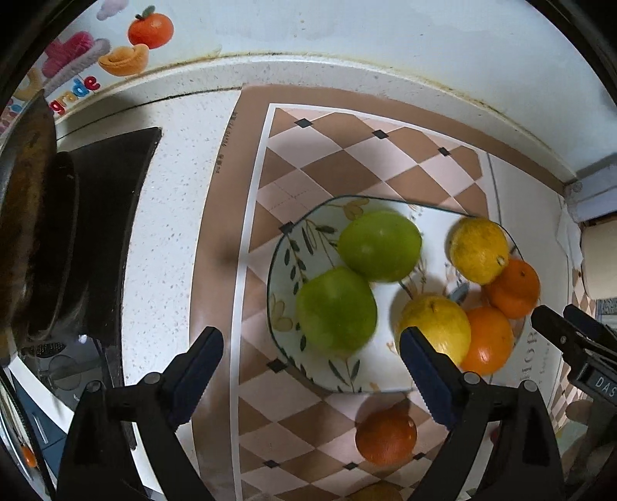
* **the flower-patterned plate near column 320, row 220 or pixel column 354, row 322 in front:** Pixel column 354, row 322.
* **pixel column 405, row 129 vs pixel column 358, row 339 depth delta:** 80 mm.
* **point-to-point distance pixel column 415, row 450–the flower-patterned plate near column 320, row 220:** 268 mm.
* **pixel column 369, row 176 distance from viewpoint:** 215 mm.
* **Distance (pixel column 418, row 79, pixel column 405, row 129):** 68 mm.
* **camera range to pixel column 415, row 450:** 182 mm.
